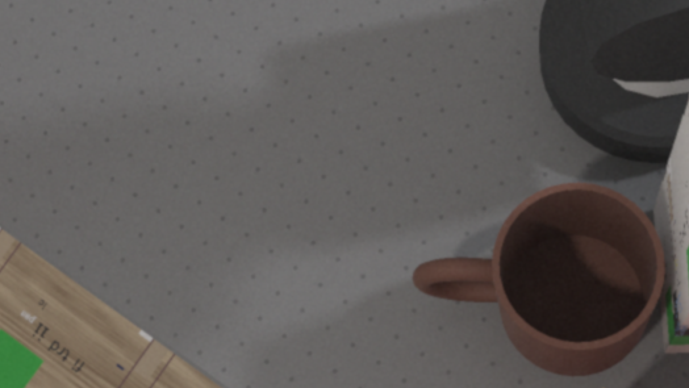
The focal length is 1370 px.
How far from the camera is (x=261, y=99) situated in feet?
2.283

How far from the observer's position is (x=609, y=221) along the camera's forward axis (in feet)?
1.986

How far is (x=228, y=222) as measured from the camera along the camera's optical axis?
2.238ft

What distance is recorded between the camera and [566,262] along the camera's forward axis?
2.131 feet

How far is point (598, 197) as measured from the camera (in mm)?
574

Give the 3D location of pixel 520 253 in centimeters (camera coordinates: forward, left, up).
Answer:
(63.9, -8.2, -2.7)

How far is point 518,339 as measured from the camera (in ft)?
1.979

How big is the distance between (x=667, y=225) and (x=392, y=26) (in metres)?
0.183

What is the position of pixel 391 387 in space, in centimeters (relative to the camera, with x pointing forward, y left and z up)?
(65.1, -2.2, -9.2)

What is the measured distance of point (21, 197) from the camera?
70.1 cm

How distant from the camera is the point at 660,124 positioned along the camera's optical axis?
62.8 centimetres

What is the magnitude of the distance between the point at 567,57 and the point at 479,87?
55 millimetres
